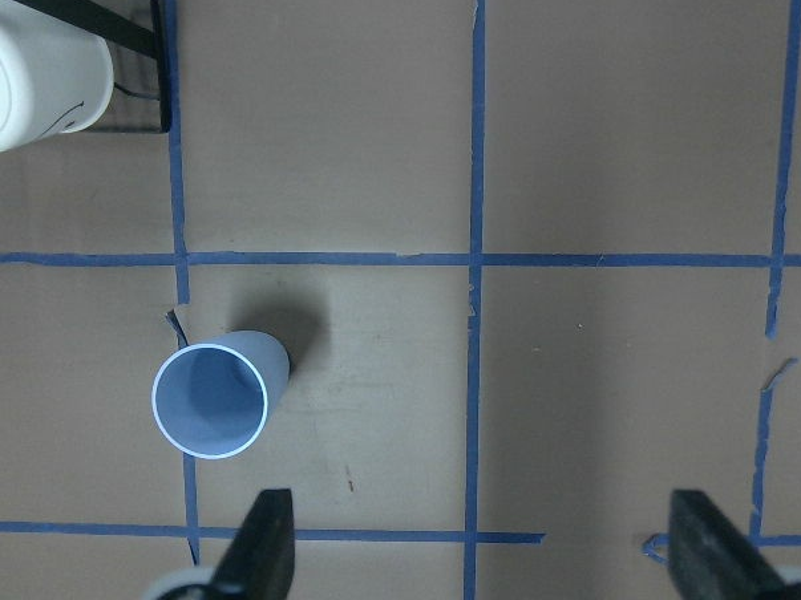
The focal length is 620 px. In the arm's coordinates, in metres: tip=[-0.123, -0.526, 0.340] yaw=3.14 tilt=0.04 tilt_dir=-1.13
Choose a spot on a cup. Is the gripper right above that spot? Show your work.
Cup: pixel (217, 390)
Going straight down, the gripper lands at: (454, 321)
Gap right in the picture ≈ -0.190 m
Gap up in the picture ≈ -0.048 m
Picture right, in the arm's axes = (cos(yaw), sin(yaw)) = (cos(3.14), sin(3.14)) = (-1.000, 0.002)
Picture up, in the arm's axes = (-sin(yaw), cos(yaw)) = (-0.002, -1.000)
Move = gap right · picture right + gap up · picture up = -0.190 · (-1.000, 0.002) + (-0.048) · (-0.002, -1.000) = (0.190, 0.048) m
New position = tip + move = (-0.123, -0.526) + (0.190, 0.048) = (0.067, -0.478) m
Distance to move = √(0.190² + 0.048²) = 0.196 m
Lined up (within 0.02 m)? 0.196 ≥ 0.02, so no
